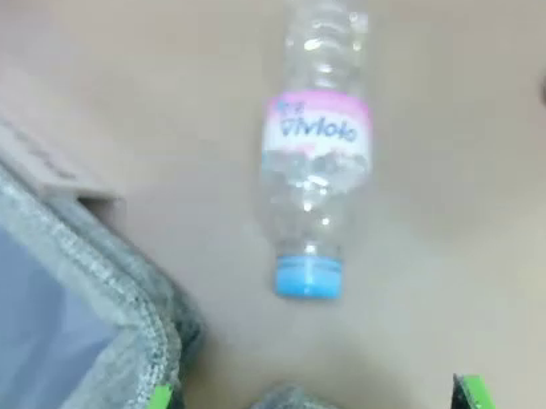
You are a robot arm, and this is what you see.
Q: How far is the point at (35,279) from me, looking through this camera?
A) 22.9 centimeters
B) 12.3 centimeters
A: A
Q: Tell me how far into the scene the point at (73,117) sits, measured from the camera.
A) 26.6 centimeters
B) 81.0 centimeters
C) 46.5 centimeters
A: A
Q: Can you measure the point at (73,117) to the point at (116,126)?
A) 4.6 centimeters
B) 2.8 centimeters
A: B
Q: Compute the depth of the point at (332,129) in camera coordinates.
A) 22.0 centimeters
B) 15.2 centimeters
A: A
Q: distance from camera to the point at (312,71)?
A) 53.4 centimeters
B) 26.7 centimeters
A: B
